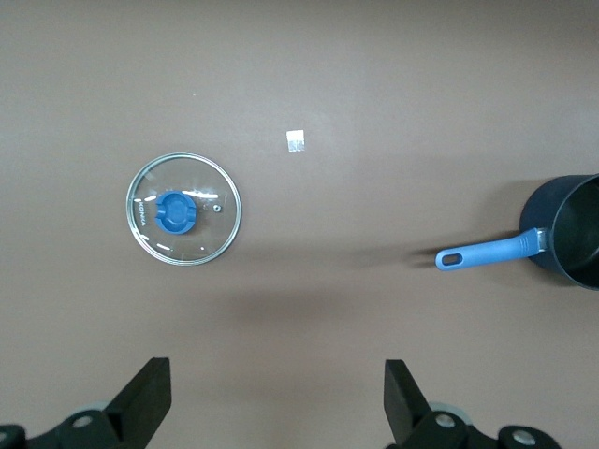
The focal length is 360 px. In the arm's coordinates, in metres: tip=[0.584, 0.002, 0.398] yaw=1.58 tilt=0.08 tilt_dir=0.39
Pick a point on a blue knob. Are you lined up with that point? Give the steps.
Blue knob: at (175, 217)
Where the gripper would land: (287, 225)
Gap right in the image: about -0.157 m
Gap up in the image: about 0.022 m
Image right, in the arm's axes = (cos(yaw), sin(yaw)) = (cos(1.58), sin(1.58)) = (-0.009, 1.000)
Image up, in the arm's axes = (-sin(yaw), cos(yaw)) = (-1.000, -0.009)
Move = gap right * image right + gap up * image up = -0.157 * (-0.009, 1.000) + 0.022 * (-1.000, -0.009) = (-0.021, -0.157) m
New position = tip + move = (0.584, 0.002) + (-0.021, -0.157) = (0.563, -0.155) m
Length of the move = sqrt((-0.021)^2 + (-0.157)^2) = 0.158 m
Lined up (within 0.02 m)? 0.158 >= 0.02, so no
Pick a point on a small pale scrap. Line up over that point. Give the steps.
Small pale scrap: at (294, 136)
Where the gripper would land: (287, 225)
Gap right in the image: about 0.013 m
Gap up in the image: about 0.136 m
Image right, in the arm's axes = (cos(yaw), sin(yaw)) = (cos(1.58), sin(1.58)) = (-0.009, 1.000)
Image up, in the arm's axes = (-sin(yaw), cos(yaw)) = (-1.000, -0.009)
Move = gap right * image right + gap up * image up = 0.013 * (-0.009, 1.000) + 0.136 * (-1.000, -0.009) = (-0.136, 0.012) m
New position = tip + move = (0.584, 0.002) + (-0.136, 0.012) = (0.448, 0.014) m
Length of the move = sqrt((-0.136)^2 + 0.012^2) = 0.137 m
Lined up before moving (within 0.02 m)? 0.137 >= 0.02, so no
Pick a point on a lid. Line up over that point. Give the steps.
Lid: at (183, 201)
Where the gripper would land: (287, 225)
Gap right in the image: about -0.144 m
Gap up in the image: about 0.045 m
Image right, in the arm's axes = (cos(yaw), sin(yaw)) = (cos(1.58), sin(1.58)) = (-0.009, 1.000)
Image up, in the arm's axes = (-sin(yaw), cos(yaw)) = (-1.000, -0.009)
Move = gap right * image right + gap up * image up = -0.144 * (-0.009, 1.000) + 0.045 * (-1.000, -0.009) = (-0.044, -0.144) m
New position = tip + move = (0.584, 0.002) + (-0.044, -0.144) = (0.540, -0.142) m
Length of the move = sqrt((-0.044)^2 + (-0.144)^2) = 0.151 m
Lined up before moving (within 0.02 m)? 0.151 >= 0.02, so no
